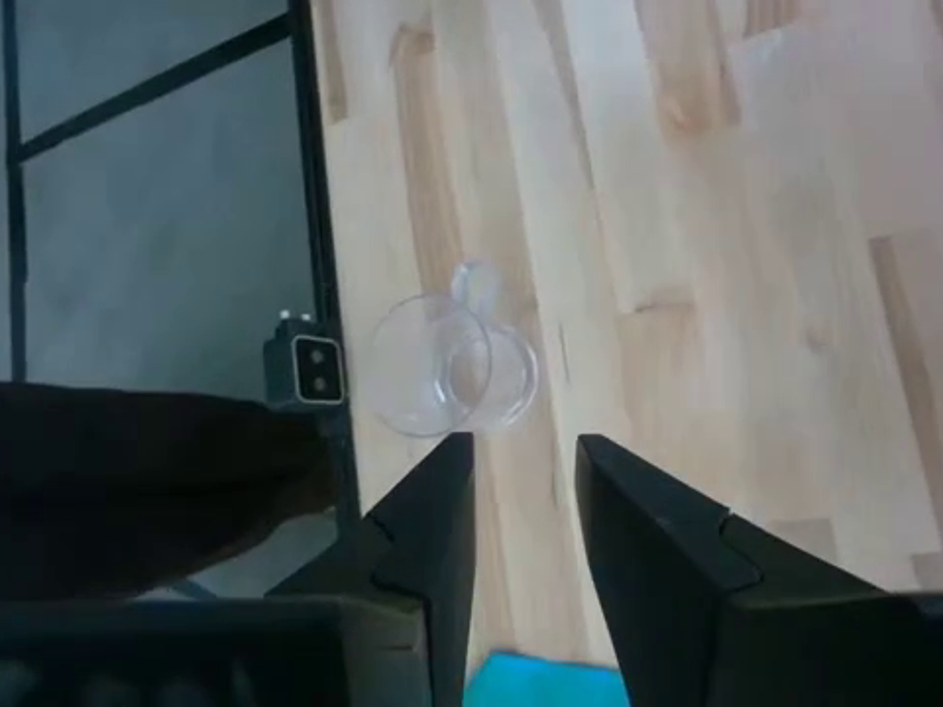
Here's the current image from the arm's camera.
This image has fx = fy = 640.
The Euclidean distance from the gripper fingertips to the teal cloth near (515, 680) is 0.310 meters.
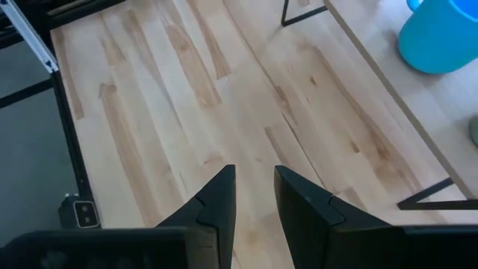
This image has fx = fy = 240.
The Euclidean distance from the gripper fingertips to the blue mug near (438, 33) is 0.263 meters.
